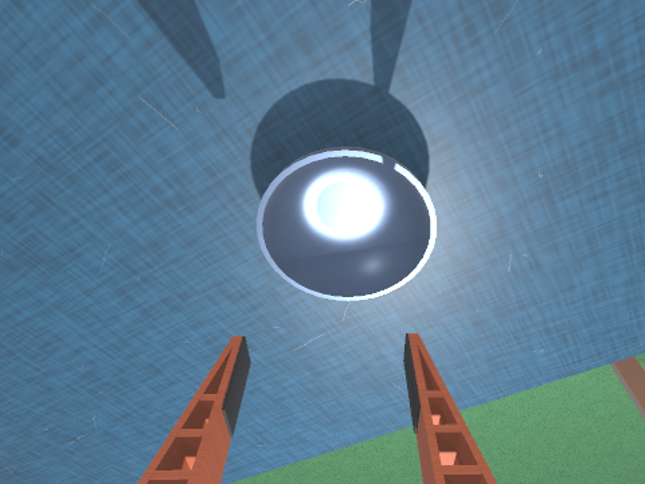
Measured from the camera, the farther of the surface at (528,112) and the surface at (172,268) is the surface at (172,268).
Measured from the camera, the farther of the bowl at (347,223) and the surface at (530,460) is the surface at (530,460).
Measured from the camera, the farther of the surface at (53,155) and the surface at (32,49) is the surface at (53,155).
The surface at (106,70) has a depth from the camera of 20 cm.
